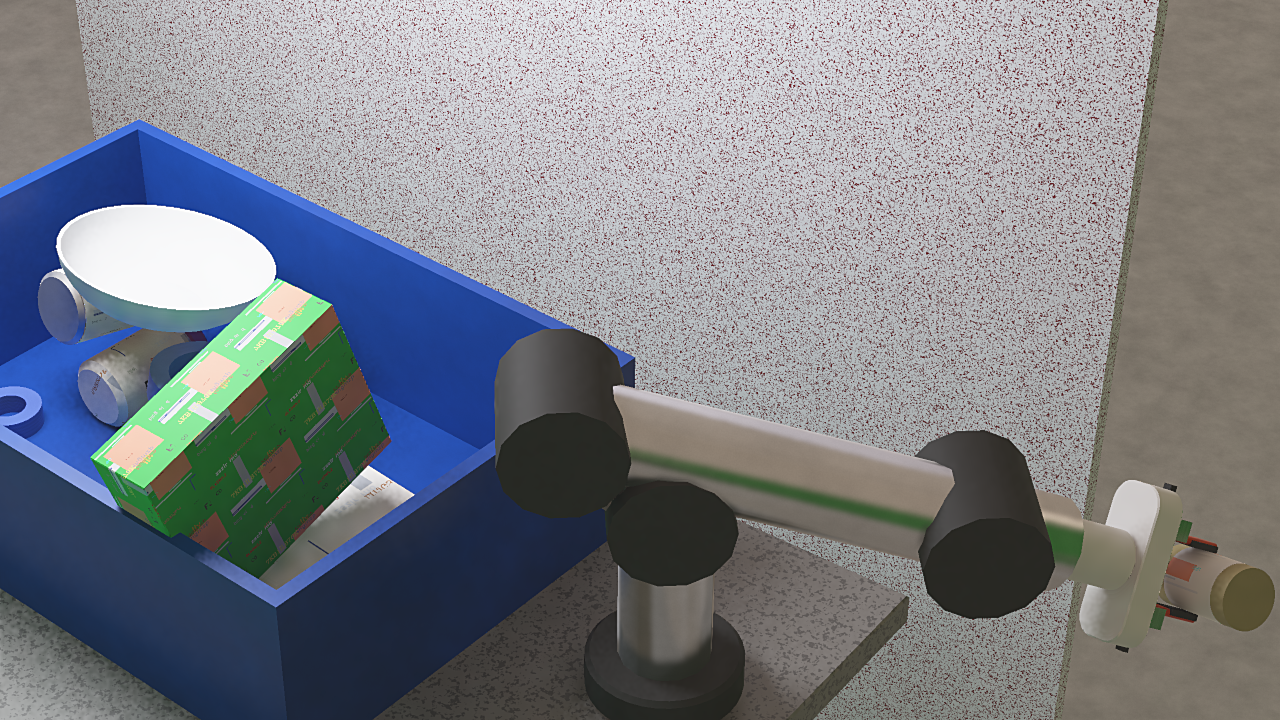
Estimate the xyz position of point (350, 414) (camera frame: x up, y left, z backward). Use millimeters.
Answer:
(-42, 225, -1901)

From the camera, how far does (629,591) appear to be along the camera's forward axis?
1.83 m

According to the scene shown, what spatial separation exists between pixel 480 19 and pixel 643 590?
2.695ft

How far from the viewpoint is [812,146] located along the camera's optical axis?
226.5 centimetres

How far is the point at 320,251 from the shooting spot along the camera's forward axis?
217.7 cm

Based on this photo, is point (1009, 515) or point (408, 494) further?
point (408, 494)

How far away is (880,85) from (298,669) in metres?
0.77

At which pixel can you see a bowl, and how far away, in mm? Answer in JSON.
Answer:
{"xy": [164, 266], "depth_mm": 2168}

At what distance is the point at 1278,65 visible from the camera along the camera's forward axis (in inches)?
184.45

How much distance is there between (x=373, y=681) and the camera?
1.86m

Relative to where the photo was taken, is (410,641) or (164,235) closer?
(410,641)

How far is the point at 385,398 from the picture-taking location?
2.21 meters

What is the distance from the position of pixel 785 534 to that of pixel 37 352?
78.0 centimetres

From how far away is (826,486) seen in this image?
1747 millimetres

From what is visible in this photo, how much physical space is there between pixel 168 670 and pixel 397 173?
2.878ft

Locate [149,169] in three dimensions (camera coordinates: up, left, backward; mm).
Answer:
(178, 459, -2294)

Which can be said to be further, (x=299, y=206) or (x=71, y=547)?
(x=299, y=206)

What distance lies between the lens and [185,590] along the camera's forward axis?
180.4 cm
